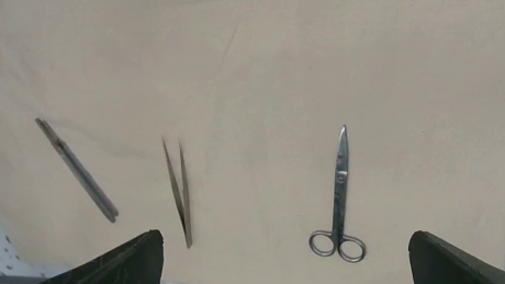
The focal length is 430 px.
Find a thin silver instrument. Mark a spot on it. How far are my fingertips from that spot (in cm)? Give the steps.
Where the fingertips would meet: at (285, 239), depth ≈ 14.9 cm
Thin silver instrument: at (103, 203), depth ≈ 48.2 cm
Forward = object depth - fingertip depth = 48.2 - 14.9 = 33.3 cm
Right of the fingertips ≈ -20.7 cm
Down from the fingertips ≈ 0.0 cm
Total distance = √(forward² + right² + down²) = √(33.3² + (-20.7)² + 0.0²) = 39.2 cm
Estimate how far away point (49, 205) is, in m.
0.518
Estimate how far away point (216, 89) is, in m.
0.358
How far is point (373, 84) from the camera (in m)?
0.313
